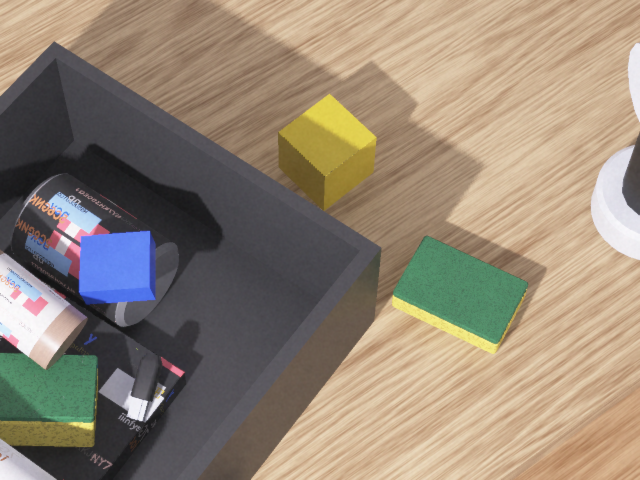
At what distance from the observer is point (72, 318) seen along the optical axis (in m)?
1.137

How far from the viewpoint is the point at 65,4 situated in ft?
4.579

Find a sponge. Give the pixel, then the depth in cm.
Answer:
[459, 294], 124.2 cm

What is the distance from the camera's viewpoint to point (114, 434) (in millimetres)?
1181

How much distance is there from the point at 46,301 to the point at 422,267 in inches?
11.56

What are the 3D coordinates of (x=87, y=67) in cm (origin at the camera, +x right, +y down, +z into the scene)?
(-17.4, -12.9, 122.1)

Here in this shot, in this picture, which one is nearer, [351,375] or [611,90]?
[351,375]

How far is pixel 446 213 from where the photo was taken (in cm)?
130.3

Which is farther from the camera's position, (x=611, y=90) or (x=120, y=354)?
(x=611, y=90)

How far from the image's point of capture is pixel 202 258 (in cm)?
127.8

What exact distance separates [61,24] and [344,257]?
1.221 feet

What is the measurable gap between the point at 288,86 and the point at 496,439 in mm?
349

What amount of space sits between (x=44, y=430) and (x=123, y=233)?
15.1cm

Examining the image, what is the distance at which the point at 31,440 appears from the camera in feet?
3.768

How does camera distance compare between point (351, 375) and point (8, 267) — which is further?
point (351, 375)

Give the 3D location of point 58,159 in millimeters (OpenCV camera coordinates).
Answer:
(-211, -65, 1319)

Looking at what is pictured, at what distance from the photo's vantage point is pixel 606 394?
1231mm

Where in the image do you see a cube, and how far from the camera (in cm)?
(326, 152), 126.5 cm

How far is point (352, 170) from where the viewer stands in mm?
1286
